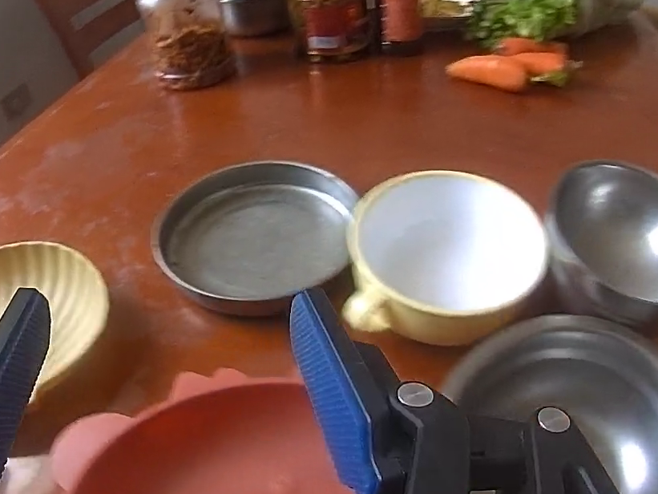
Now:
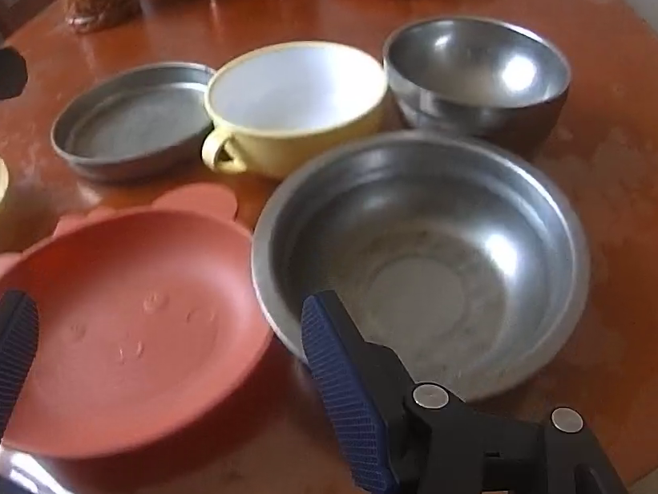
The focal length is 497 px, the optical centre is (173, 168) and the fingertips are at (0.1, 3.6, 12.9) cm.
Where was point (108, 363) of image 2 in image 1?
out of view
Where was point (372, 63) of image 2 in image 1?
[533, 219]
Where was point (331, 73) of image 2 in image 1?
[488, 220]
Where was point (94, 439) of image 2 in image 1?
out of view
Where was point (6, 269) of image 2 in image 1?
[117, 434]
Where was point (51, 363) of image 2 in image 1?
out of view
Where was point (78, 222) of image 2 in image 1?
[202, 384]
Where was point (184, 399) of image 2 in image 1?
out of view
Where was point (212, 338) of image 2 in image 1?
out of view
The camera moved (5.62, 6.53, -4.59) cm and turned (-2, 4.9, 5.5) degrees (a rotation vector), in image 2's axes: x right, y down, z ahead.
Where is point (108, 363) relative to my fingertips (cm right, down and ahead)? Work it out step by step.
In image 1: out of view, so can't triangulate
Estimated depth ≈ 21.8 cm
Right of the camera ≈ -3.0 cm
Down from the camera ≈ 9.1 cm
From the fingertips = (right, down, depth) − fingertips = (-3.0, 9.1, 21.8) − (0.1, 3.6, 12.9) = (-3.1, 5.5, 8.9) cm
Would closing now pinch that exact spot? no
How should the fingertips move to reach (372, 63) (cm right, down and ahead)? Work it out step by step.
In image 1: (533, 219)
Lens distortion: too large to triangulate
Estimated depth ≈ 29.0 cm
Right of the camera ≈ 12.5 cm
Down from the camera ≈ -6.6 cm
From the fingertips = (right, down, depth) − fingertips = (12.5, -6.6, 29.0) − (0.1, 3.6, 12.9) = (12.4, -10.2, 16.1) cm
Would closing now pinch that exact spot? no
